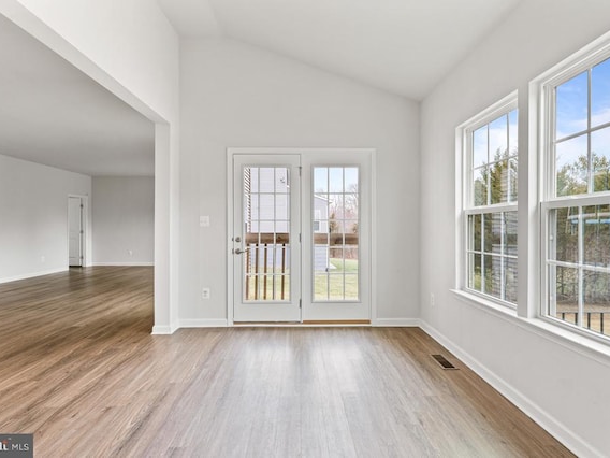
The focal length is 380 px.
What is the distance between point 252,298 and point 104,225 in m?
8.45

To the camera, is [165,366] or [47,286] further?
[47,286]

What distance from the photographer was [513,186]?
280 centimetres

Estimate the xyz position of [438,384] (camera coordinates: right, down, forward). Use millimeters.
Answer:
(989, 1148, 2836)

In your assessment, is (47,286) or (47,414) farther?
(47,286)

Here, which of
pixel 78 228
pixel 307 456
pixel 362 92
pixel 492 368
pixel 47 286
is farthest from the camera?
pixel 78 228

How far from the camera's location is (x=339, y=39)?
145 inches

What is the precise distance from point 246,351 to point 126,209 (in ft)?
29.6

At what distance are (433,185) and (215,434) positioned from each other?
10.4 ft

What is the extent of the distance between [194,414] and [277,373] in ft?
2.64

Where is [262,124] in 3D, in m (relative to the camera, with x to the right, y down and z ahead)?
(-0.49, -1.21, 4.43)

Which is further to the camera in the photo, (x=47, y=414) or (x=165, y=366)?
(x=165, y=366)

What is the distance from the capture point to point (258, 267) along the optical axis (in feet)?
14.8

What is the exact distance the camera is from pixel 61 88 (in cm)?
418

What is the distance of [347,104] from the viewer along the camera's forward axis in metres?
4.45

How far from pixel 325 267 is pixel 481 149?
2.10 metres

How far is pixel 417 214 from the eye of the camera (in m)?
4.49

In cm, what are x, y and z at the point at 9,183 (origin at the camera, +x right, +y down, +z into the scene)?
(-623, -96, 803)

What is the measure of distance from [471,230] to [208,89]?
321 cm

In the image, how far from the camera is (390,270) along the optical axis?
4490 mm

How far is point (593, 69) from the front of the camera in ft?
6.69

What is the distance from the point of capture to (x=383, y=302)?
450cm

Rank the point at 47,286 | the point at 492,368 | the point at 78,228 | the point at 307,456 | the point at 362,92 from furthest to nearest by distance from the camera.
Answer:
the point at 78,228 → the point at 47,286 → the point at 362,92 → the point at 492,368 → the point at 307,456
